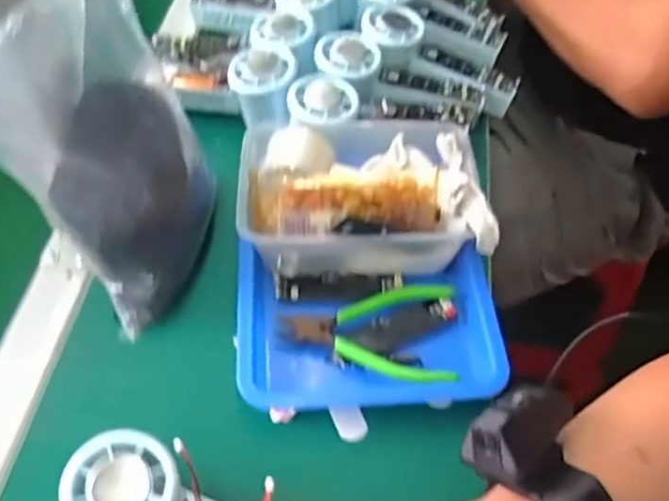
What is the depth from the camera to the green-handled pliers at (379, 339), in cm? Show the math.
Edges: (281, 321), (455, 320)
Actual size across the view ≈ 11.8 cm
Size in the image = √((455 - 281)² + (321 - 320)²) = 174 px
Focal length ≈ 620 px
Depth = focal length · actual size / size in the image = 620 · 11.8 / 174 = 42.0 cm
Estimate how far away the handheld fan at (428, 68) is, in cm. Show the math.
Edges: (321, 38), (514, 99)
Actual size across the view ≈ 17.7 cm
Size in the image = √((514 - 321)² + (99 - 38)²) = 202 px
Depth = focal length · actual size / size in the image = 620 · 17.7 / 202 = 54.3 cm
